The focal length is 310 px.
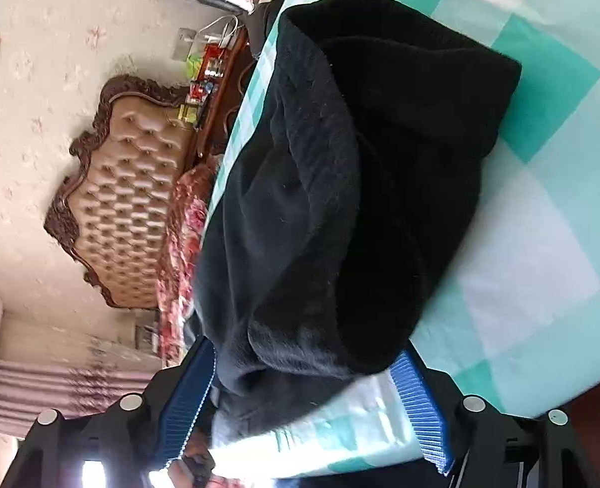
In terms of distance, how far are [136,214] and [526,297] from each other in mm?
2152

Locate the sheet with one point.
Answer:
[575, 181]

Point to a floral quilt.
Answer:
[179,252]

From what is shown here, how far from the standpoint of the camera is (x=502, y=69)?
0.297 feet

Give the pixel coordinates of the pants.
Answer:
(349, 192)

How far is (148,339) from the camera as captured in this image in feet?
9.197

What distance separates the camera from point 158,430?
0.208 feet

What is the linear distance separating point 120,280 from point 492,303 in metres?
2.738

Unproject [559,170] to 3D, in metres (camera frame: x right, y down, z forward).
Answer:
(0.094, -0.029, 0.080)

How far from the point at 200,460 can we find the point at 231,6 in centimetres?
144.3

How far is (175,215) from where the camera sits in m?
1.605

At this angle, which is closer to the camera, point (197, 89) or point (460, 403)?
point (460, 403)

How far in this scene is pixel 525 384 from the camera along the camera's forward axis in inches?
3.29

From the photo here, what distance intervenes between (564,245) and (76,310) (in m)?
3.436

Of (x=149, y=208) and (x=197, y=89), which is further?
(x=149, y=208)

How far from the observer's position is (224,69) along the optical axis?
41.10 inches

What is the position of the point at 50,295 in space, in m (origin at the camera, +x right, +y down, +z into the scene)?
(-2.410, 0.444, 2.225)

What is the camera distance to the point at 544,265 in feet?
0.280

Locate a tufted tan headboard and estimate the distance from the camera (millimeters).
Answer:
(128, 181), 1665 millimeters

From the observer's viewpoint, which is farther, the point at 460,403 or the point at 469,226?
the point at 469,226

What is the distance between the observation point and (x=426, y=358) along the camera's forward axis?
13.0 cm
